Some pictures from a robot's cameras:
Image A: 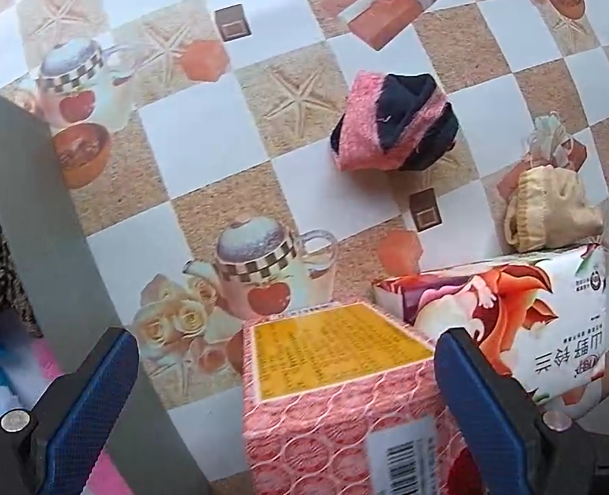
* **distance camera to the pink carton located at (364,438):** 4 in.
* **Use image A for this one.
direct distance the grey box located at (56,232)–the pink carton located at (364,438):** 7 in.
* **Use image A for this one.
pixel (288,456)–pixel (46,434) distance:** 3 in.
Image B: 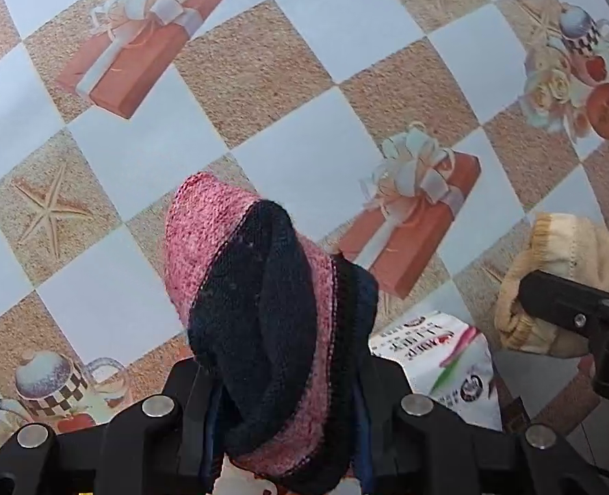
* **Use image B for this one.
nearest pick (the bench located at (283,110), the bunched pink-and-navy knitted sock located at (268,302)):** The bunched pink-and-navy knitted sock.
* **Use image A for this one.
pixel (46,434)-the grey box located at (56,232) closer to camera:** Pixel (46,434).
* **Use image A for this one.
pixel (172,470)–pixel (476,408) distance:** 8 in.
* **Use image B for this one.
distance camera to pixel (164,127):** 8 in.
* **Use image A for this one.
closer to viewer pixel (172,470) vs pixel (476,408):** Pixel (476,408).
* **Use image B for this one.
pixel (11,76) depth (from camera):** 7 in.
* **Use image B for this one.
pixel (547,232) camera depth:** 6 in.
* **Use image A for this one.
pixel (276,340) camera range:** 8 in.
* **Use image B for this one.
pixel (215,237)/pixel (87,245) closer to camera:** Pixel (215,237).
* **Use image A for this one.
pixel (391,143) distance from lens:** 8 in.
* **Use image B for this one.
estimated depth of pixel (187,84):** 8 in.
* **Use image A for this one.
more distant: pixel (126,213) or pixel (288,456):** Pixel (126,213).
